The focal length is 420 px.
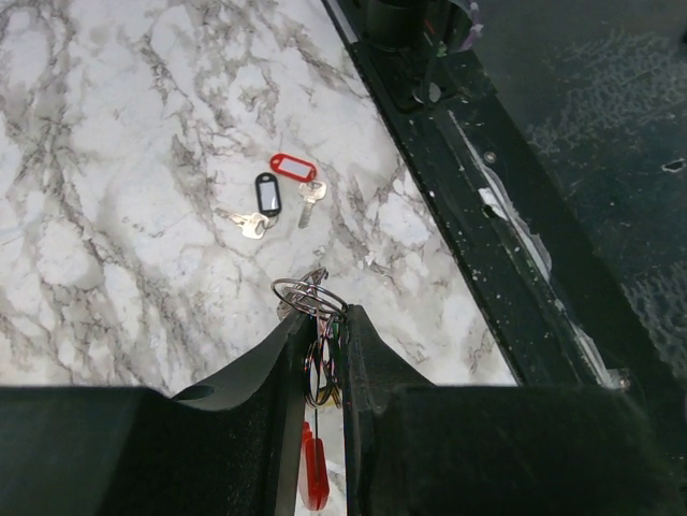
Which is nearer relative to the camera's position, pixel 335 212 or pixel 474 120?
pixel 335 212

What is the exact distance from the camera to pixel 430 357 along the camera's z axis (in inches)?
14.20

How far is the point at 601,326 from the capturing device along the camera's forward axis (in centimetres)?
37.4

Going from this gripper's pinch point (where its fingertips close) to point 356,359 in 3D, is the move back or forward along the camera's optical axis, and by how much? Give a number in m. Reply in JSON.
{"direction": "back", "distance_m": 0.055}

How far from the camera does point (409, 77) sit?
0.45 metres

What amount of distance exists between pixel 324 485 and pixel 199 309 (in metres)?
0.26

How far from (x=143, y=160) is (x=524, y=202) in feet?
1.24

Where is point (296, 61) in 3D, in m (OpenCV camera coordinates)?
(-0.056, -0.223, 0.462)

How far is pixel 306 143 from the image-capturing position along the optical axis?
42.7 centimetres

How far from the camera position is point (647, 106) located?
46.0cm

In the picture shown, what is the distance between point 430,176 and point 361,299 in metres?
0.15

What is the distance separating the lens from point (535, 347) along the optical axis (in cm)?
36.8

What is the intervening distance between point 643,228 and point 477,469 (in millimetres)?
476

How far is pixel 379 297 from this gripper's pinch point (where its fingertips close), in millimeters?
231

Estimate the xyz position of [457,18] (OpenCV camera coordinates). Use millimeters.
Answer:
(130, -288, 491)

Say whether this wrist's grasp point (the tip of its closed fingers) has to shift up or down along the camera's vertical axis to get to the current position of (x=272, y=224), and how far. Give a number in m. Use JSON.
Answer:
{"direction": "up", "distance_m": 0.056}

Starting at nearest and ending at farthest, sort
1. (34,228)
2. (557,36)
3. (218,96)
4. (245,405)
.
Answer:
(245,405) → (34,228) → (218,96) → (557,36)

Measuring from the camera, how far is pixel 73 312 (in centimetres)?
36.0

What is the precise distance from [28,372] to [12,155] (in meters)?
0.22

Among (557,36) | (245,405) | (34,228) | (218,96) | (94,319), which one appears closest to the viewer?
(245,405)

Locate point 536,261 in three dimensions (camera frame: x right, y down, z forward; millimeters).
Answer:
(177, -2, 393)

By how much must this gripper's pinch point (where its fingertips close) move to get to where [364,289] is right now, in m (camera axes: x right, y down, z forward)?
(0.022, 0.005, 0.229)

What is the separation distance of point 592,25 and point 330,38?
314 millimetres

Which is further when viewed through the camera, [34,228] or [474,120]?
[474,120]

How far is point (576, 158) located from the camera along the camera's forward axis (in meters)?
0.43

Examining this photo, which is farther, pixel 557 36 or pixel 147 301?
pixel 557 36

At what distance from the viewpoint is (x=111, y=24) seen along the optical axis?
470 mm
